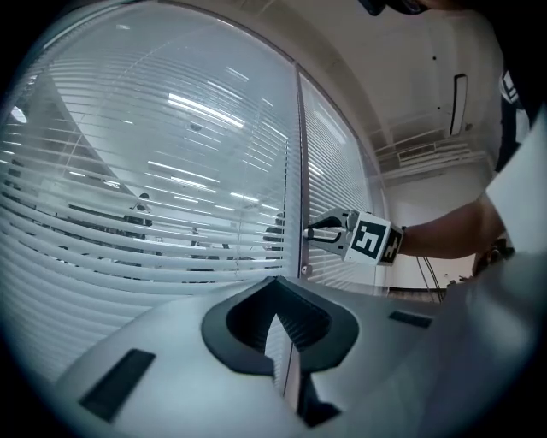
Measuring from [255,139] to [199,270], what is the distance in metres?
0.31

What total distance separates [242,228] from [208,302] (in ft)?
0.48

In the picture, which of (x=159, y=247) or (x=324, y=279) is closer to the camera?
(x=159, y=247)

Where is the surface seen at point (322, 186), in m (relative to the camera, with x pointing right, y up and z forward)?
(0.179, 0.118, 0.455)

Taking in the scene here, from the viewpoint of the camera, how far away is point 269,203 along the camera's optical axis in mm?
300

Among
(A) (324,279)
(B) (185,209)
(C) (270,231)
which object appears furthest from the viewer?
(A) (324,279)

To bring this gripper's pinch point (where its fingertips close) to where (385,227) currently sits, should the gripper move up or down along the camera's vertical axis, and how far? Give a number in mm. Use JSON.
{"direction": "up", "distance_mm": 41}

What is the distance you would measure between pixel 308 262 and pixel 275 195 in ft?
0.65

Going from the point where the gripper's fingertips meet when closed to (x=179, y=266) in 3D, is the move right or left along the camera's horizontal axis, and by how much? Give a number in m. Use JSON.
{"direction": "left", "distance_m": 0.157}

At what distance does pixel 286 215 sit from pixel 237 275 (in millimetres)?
185

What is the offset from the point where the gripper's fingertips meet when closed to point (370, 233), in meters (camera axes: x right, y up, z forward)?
(0.136, 0.031, 0.056)

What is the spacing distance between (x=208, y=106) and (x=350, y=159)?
90.6cm

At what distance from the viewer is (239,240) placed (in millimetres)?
243

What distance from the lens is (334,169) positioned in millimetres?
561

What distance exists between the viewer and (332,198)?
1.631 feet

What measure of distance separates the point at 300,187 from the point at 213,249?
28.1 centimetres

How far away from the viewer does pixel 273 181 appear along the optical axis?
316 millimetres

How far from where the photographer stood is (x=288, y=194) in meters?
0.34

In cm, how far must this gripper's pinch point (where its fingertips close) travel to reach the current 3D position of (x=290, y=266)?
21.5

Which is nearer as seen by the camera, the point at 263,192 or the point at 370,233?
the point at 370,233

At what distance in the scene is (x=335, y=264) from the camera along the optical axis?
0.46 metres

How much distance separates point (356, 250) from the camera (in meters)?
0.18

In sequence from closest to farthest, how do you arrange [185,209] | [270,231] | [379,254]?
[379,254] → [185,209] → [270,231]

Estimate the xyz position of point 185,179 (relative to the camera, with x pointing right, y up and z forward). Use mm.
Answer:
(-150, 66, 190)

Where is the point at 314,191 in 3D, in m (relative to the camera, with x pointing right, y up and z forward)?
(0.135, 0.089, 0.412)

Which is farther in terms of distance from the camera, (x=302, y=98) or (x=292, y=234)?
(x=302, y=98)

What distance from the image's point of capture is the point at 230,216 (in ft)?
0.78
